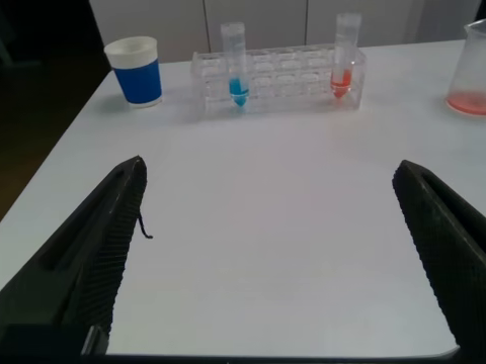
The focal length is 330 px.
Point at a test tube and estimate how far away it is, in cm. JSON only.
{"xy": [232, 29], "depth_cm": 43.6}
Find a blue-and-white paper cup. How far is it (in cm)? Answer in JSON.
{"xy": [131, 52], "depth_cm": 50.9}
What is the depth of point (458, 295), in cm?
8.1
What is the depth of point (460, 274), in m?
0.081
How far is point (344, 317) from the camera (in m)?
0.247
